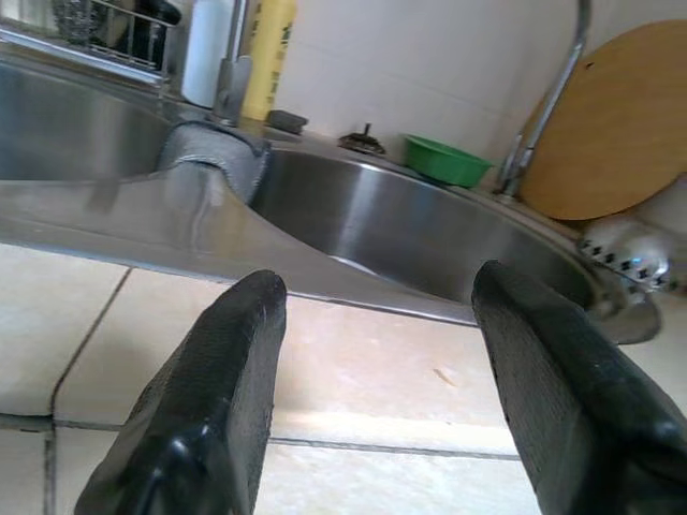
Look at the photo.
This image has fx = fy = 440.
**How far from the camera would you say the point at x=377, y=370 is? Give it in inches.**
approx. 6.2 in

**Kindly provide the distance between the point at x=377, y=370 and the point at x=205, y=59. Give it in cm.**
approx. 51.3 cm

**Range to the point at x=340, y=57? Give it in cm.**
approx. 62.7 cm

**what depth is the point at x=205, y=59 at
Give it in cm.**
approx. 54.2 cm

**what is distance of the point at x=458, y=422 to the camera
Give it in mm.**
approx. 146 mm

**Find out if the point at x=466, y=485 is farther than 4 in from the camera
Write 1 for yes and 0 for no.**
1

